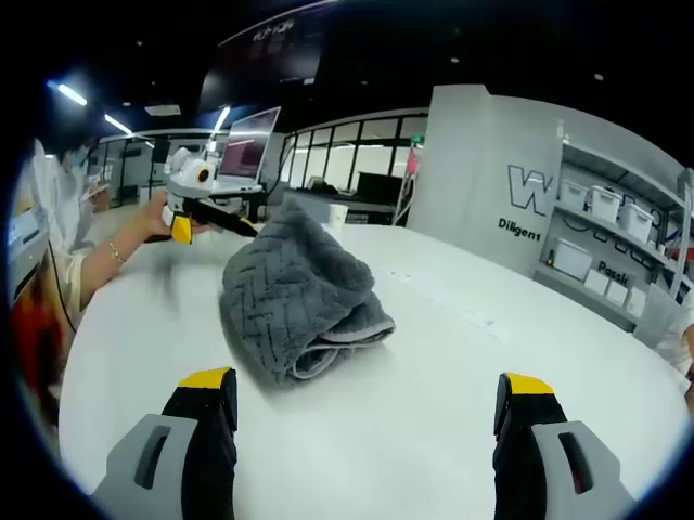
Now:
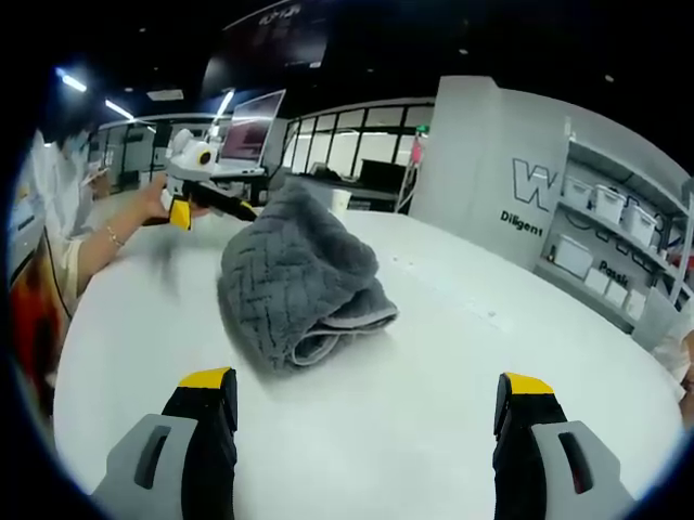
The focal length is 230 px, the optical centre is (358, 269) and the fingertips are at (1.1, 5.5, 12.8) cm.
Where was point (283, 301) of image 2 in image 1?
[283, 318]
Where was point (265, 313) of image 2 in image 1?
[266, 330]
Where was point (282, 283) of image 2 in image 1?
[281, 300]
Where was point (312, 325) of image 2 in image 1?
[312, 340]
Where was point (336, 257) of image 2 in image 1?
[333, 274]
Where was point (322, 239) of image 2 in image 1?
[319, 258]
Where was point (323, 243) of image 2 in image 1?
[320, 261]
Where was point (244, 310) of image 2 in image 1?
[246, 326]
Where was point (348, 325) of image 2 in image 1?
[347, 339]
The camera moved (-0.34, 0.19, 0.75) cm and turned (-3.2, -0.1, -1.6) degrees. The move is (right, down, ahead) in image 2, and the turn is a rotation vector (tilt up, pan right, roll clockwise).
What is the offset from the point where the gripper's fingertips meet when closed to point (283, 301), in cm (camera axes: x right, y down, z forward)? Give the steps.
Match in image 1: (283, 318)
Lens distortion: small
Without the rotation = (283, 318) rotated by (3.2, 0.1, 1.6) degrees = (283, 303)
Parallax in y = 303 − 301 = 2 px, too small to triangulate
Estimated depth ≈ 16.5 cm
Right of the camera ≈ -5.6 cm
Down from the camera ≈ 2.4 cm
Offset = (right, down, depth) − fingertips = (-5.6, 2.4, 16.5) − (1.1, 5.5, 12.8) = (-6.7, -3.1, 3.7) cm
Between the fingers? no
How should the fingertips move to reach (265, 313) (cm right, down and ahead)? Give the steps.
Match in image 1: (266, 330)
Lens distortion: small
Without the rotation = (266, 330) rotated by (3.2, 0.1, 1.6) degrees = (266, 314)
Parallax in x = 266 − 265 = 1 px, too small to triangulate
Estimated depth ≈ 16.3 cm
Right of the camera ≈ -7.1 cm
Down from the camera ≈ 3.4 cm
Offset = (right, down, depth) − fingertips = (-7.1, 3.4, 16.3) − (1.1, 5.5, 12.8) = (-8.2, -2.1, 3.5) cm
Between the fingers? no
